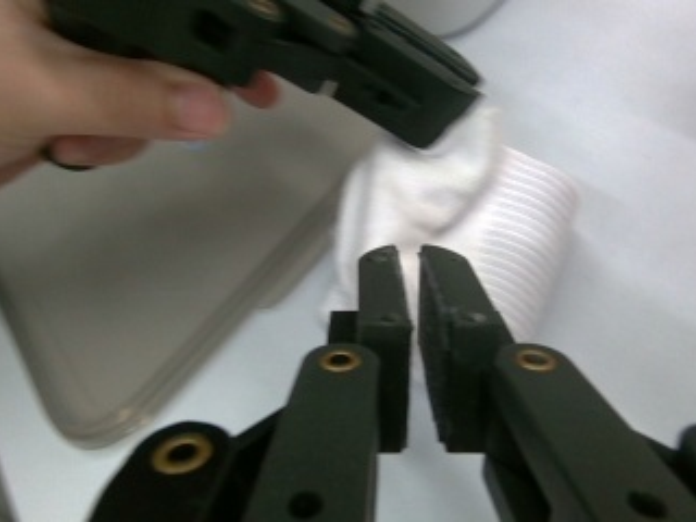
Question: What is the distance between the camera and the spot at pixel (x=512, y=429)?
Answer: roughly 0.062 m

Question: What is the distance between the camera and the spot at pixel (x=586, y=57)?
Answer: roughly 0.198 m

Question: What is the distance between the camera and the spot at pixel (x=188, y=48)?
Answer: roughly 0.111 m

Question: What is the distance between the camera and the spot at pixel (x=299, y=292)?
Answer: roughly 0.198 m

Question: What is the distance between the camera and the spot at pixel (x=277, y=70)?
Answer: roughly 0.120 m

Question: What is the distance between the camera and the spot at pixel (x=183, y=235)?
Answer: roughly 0.236 m

